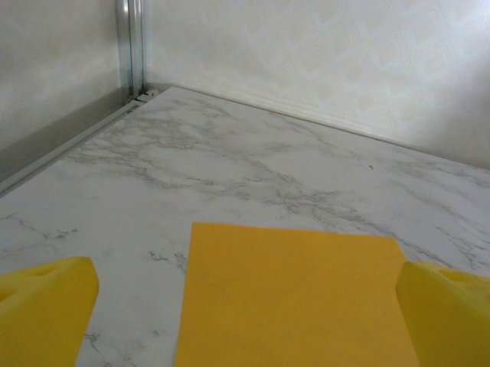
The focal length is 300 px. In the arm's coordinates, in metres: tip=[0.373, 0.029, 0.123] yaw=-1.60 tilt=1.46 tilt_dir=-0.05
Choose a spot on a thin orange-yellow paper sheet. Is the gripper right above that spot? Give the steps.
Thin orange-yellow paper sheet: at (276, 297)
Spot straight below the gripper: below the picture
Offset right in the picture ≈ 0.041 m
Offset up in the picture ≈ 0.070 m
Picture right, in the arm's axes = (cos(yaw), sin(yaw)) = (cos(-1.60), sin(-1.60)) = (-0.029, -1.000)
Picture up, in the arm's axes = (-sin(yaw), cos(yaw)) = (1.000, -0.029)
Move = offset right × picture right + offset up × picture up = 0.041 × (-0.029, -1.000) + 0.070 × (1.000, -0.029) = (0.069, -0.043) m
New position = tip + move = (0.373, 0.029) + (0.069, -0.043) = (0.442, -0.014) m
Distance to move = √(0.069² + (-0.043)²) = 0.081 m
Lined up (within 0.02 m)? 0.081 ≥ 0.02, so no
